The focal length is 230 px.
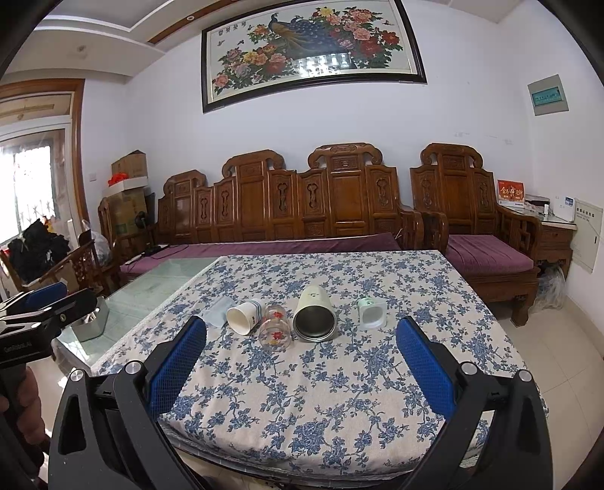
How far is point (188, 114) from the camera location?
1.697 m

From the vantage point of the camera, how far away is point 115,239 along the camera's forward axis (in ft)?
5.261

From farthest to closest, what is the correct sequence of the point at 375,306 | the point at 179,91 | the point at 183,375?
1. the point at 179,91
2. the point at 375,306
3. the point at 183,375

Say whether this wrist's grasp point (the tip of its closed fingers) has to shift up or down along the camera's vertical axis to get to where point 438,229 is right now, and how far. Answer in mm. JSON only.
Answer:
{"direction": "up", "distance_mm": 144}

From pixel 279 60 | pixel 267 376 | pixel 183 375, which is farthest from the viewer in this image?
pixel 279 60

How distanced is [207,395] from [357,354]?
30.9cm

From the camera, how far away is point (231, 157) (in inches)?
68.53

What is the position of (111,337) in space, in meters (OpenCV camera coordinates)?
(-0.584, 0.262, 0.498)

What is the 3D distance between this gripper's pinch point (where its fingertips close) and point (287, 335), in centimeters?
35.7

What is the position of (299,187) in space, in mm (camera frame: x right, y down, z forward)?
(-10, -475, 1630)

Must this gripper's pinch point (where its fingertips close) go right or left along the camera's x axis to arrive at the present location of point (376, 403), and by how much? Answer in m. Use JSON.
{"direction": "right", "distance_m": 0.124}

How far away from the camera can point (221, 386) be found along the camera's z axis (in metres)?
0.375

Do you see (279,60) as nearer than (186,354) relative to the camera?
No

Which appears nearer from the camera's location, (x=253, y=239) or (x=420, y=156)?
(x=420, y=156)

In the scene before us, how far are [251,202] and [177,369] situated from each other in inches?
68.97

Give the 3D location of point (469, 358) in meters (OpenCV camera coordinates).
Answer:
(0.344, 0.216, 0.343)

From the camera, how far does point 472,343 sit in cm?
37.7

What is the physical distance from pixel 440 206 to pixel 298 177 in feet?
3.433

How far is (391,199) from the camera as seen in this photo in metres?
1.467

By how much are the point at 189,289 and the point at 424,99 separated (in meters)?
1.887

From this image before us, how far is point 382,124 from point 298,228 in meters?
0.995

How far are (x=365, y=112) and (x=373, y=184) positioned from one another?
55.6 cm

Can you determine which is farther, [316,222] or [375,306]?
[316,222]

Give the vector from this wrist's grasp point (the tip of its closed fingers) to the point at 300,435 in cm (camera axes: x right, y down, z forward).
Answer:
(-0.2, 24.1, 14.3)

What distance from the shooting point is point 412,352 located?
0.299ft

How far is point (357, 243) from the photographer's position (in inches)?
55.37

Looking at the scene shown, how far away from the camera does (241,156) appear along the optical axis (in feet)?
5.545
